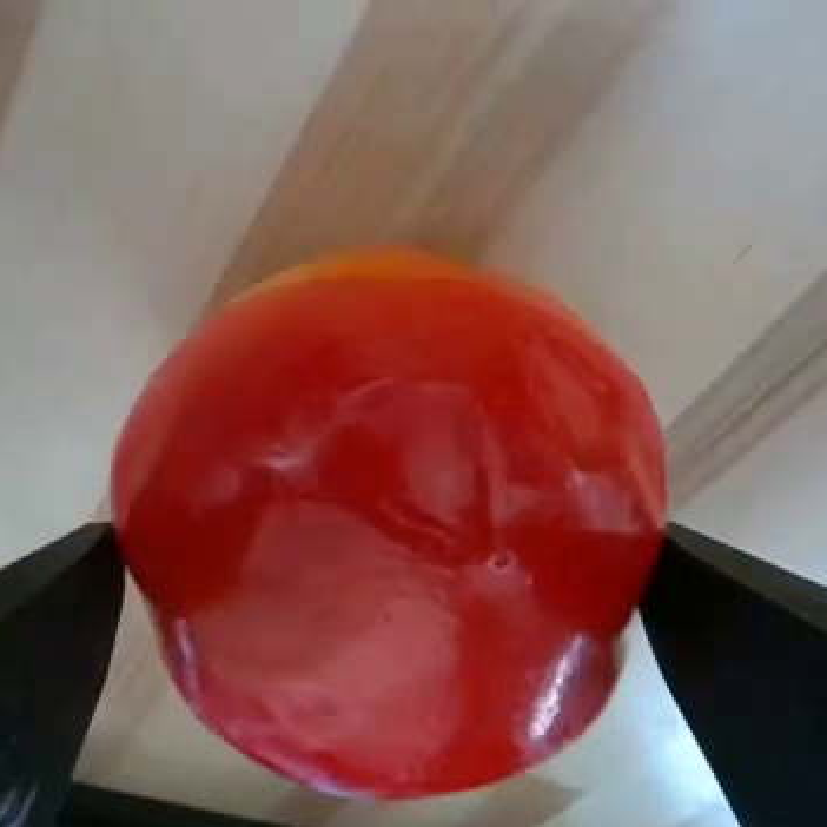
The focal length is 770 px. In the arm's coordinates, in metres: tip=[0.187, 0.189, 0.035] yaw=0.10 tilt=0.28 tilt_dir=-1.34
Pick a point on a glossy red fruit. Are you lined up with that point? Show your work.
Glossy red fruit: at (389, 472)
Spot straight below the gripper: (385, 560)
Offset right in the picture: about -0.002 m
Offset up in the picture: about 0.027 m
Picture right, in the arm's axes = (cos(yaw), sin(yaw)) = (cos(0.10), sin(0.10)) = (0.995, 0.100)
Picture up, in the arm's axes = (-sin(yaw), cos(yaw)) = (-0.100, 0.995)
Move = offset right * picture right + offset up * picture up = -0.002 * (0.995, 0.100) + 0.027 * (-0.100, 0.995) = (-0.005, 0.027) m
Target = tip + move = (0.187, 0.189) + (-0.005, 0.027) = (0.182, 0.216) m
Length of the move = sqrt((-0.005)^2 + 0.027^2) = 0.027 m
Lined up (within 0.02 m)? 0.027 >= 0.02, so no
